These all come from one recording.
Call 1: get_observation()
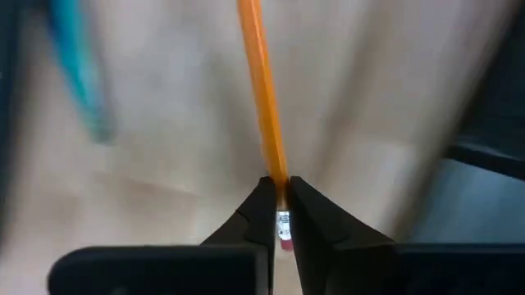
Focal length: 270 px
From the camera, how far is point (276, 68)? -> 10.6 centimeters
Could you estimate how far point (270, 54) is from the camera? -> 10.5 centimeters
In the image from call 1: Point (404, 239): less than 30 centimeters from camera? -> yep
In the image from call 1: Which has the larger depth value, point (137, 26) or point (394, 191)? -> point (394, 191)
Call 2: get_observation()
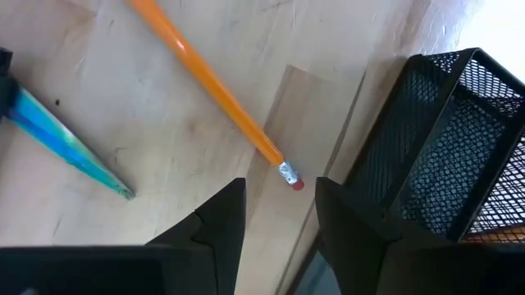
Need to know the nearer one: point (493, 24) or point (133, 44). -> point (133, 44)
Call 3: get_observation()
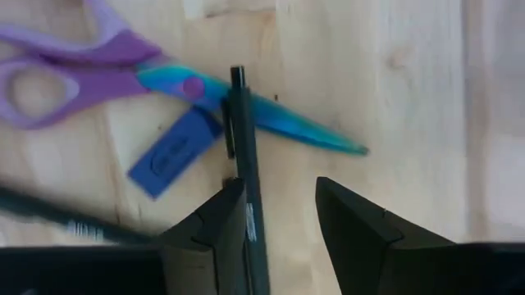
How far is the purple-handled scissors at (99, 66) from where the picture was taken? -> 12.0 centimeters
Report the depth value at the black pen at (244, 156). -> 12.4 centimeters
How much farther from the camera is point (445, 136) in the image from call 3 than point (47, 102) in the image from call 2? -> 2.0 centimeters
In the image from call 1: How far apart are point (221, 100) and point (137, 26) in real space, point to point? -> 4.0 centimeters
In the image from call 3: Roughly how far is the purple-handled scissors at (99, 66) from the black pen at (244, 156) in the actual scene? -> 7.7 centimeters
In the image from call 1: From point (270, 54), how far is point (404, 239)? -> 10.7 centimeters
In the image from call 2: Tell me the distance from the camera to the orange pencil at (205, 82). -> 12.8 centimeters
